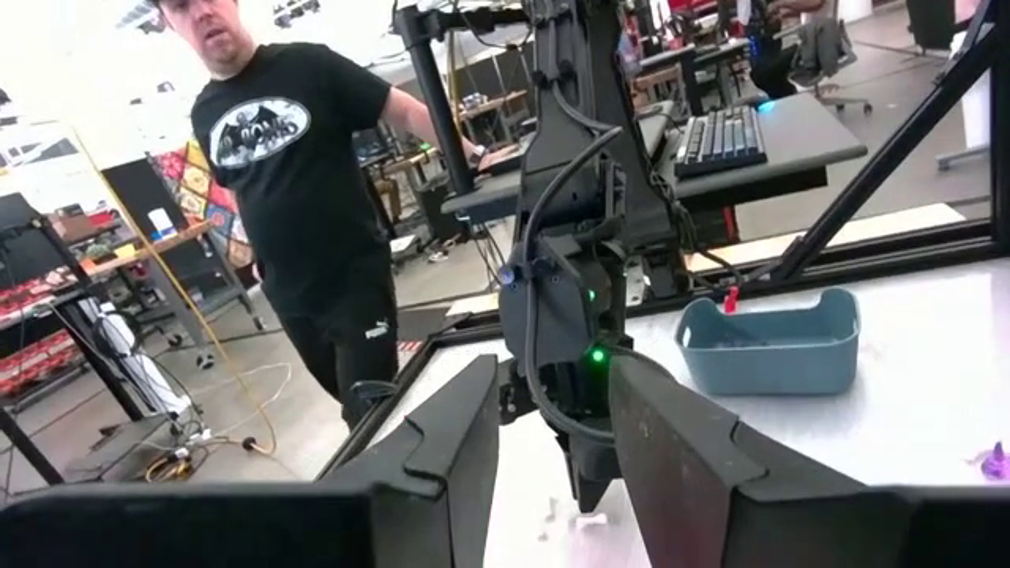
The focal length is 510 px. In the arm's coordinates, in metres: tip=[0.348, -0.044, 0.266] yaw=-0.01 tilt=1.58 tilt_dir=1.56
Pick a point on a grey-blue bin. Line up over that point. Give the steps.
Grey-blue bin: at (783, 352)
Spot straight below the gripper: below the image
Error right in the image ≈ 0.170 m
Error up in the image ≈ 0.294 m
Image right, in the arm's axes = (cos(yaw), sin(yaw)) = (cos(-0.01), sin(-0.01)) = (1.000, -0.010)
Image up, in the arm's axes = (-sin(yaw), cos(yaw)) = (0.010, 1.000)
Move = error right × image right + error up × image up = 0.170 × (1.000, -0.010) + 0.294 × (0.010, 1.000) = (0.173, 0.292) m
Goal = tip + move = (0.348, -0.044) + (0.173, 0.292) = (0.521, 0.248) m
Length of the move = √(0.173² + 0.292²) = 0.339 m
Lined up before the move (within 0.02 m)? 0.339 ≥ 0.02, so no
